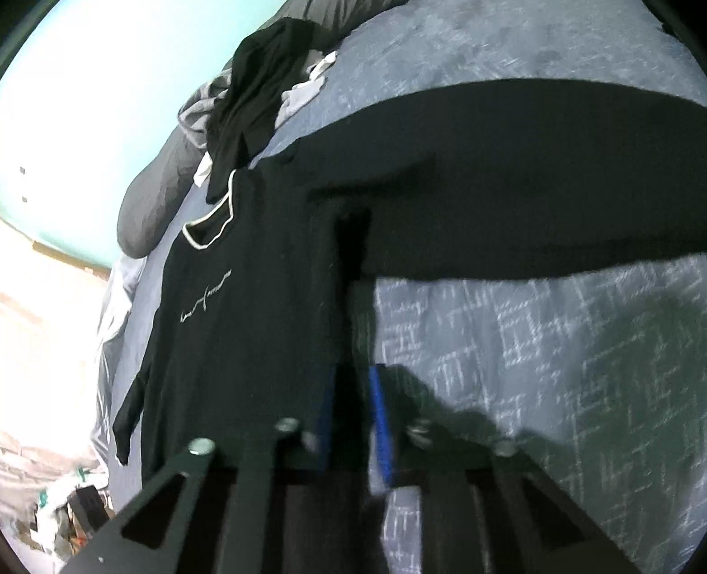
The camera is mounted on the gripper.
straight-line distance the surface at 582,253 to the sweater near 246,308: 9 in
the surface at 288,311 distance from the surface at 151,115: 47 in
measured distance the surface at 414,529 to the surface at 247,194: 13 in
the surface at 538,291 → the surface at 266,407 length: 6 in
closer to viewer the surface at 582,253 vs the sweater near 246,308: The surface at 582,253
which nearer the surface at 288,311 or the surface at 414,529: The surface at 414,529
